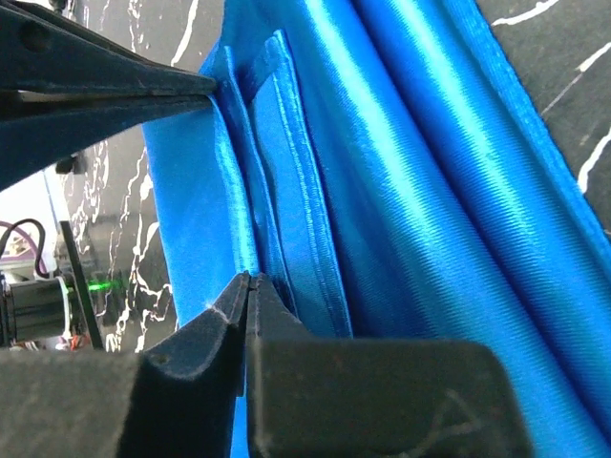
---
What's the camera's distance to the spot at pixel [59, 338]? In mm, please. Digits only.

406

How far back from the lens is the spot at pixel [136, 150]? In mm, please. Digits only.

266

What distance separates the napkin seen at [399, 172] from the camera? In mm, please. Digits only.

98

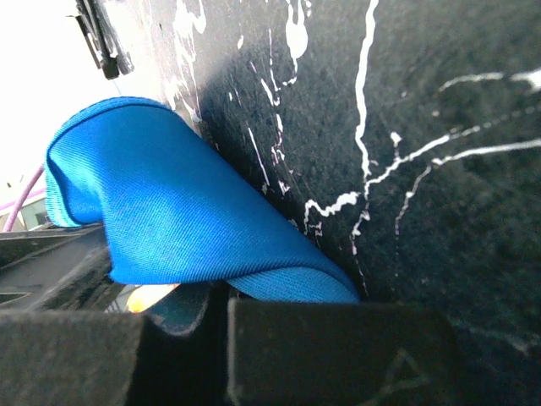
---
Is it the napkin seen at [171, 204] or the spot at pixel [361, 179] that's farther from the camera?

napkin seen at [171, 204]

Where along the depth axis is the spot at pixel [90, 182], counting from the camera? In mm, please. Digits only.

102

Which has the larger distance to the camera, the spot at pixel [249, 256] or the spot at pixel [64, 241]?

spot at pixel [64, 241]

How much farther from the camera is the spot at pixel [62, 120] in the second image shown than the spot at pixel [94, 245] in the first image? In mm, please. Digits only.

229

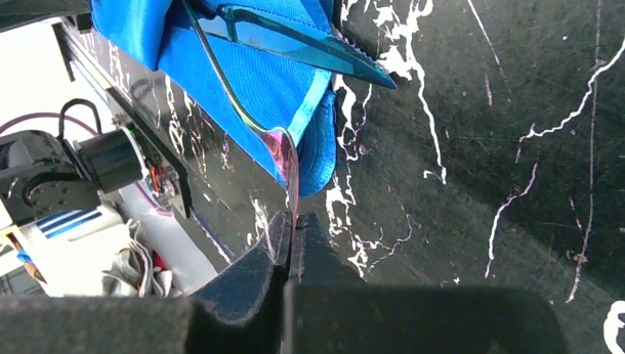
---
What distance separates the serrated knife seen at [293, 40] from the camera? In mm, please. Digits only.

187

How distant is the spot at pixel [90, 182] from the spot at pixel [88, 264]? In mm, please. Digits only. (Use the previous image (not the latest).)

24

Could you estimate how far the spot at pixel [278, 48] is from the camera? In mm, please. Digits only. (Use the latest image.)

199

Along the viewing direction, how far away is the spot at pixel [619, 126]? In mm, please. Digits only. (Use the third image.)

108

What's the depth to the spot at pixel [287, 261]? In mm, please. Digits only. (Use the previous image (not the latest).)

81

